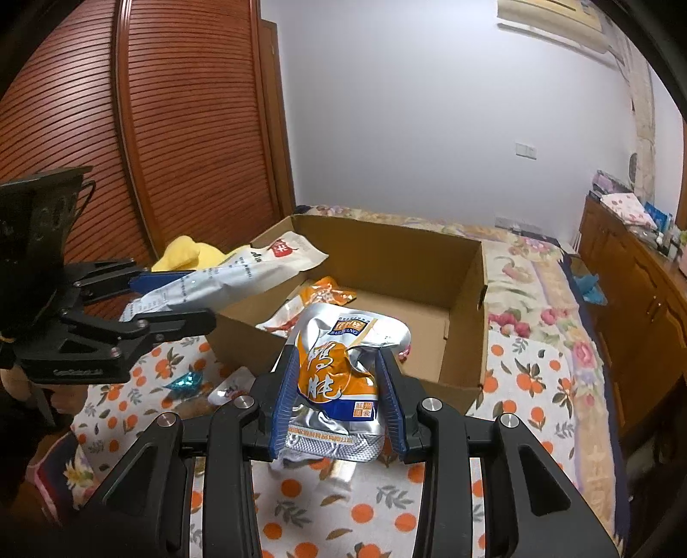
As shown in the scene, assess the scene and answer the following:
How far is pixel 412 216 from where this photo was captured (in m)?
2.061

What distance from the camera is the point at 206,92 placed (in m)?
0.738

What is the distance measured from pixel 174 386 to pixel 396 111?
80.29 inches

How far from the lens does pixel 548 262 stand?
94.3cm

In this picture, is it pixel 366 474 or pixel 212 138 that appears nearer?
pixel 366 474

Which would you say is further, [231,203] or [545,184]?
[545,184]

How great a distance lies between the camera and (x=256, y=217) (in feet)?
4.013

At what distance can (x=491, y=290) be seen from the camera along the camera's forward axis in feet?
2.783

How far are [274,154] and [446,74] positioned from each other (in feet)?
4.417

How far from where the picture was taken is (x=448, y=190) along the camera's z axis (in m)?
1.815

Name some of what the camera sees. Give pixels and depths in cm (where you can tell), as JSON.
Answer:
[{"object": "orange snack pack", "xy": [326, 296]}, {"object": "small wrapper", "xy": [231, 389], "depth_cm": 27.5}, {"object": "wooden wardrobe", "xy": [171, 128], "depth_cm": 67.1}, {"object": "orange-print cloth", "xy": [528, 377], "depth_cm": 26.8}]

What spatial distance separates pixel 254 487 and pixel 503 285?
100.2 centimetres

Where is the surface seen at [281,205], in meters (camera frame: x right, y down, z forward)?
(-0.302, -0.430, 1.377)

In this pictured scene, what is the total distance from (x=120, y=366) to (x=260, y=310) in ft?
0.955

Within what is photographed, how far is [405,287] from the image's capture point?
40.7 centimetres

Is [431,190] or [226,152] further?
[431,190]

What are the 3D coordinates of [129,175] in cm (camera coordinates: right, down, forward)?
(-66.6, -35.3, 60.4)

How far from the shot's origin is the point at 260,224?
1.260 meters
